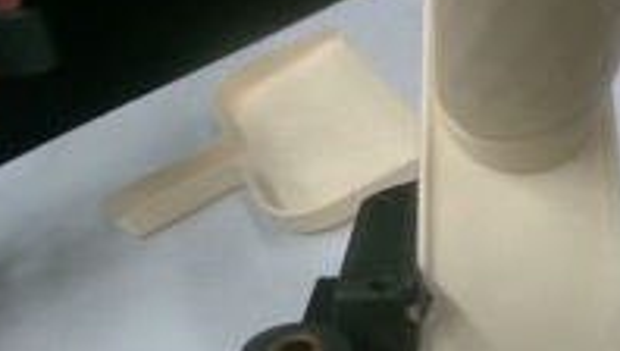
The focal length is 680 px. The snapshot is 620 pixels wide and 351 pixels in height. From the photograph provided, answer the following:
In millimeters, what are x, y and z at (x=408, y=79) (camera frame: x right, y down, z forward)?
(64, -61, 431)

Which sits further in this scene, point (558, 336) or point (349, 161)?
point (349, 161)

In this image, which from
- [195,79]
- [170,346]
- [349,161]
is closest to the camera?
[170,346]

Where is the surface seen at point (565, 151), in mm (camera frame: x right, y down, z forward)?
(35, -3, 89)

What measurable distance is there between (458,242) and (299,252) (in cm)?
27.2

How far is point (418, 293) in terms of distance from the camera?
0.083 m

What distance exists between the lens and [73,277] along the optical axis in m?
0.413

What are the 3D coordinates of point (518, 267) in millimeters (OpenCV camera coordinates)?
(27, 12, 85)

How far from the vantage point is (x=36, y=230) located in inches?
18.12

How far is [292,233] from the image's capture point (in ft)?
1.214

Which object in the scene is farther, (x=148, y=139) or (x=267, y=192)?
(x=148, y=139)

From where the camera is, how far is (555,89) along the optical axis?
3.00 inches

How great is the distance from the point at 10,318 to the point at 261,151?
166 millimetres

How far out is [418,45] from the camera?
1.499 feet

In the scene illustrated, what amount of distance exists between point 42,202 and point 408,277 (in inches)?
17.31

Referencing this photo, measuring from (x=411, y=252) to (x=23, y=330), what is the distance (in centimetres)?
35.7

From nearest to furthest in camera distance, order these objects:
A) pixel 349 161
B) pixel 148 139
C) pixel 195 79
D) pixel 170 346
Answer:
1. pixel 170 346
2. pixel 349 161
3. pixel 148 139
4. pixel 195 79

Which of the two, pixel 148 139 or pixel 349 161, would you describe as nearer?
pixel 349 161

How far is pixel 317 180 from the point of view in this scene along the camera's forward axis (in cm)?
39.1

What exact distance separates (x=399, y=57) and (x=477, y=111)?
1.238 ft

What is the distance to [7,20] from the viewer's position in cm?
25.8

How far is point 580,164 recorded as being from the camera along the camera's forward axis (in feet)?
0.295

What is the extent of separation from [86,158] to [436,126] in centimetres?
43.9
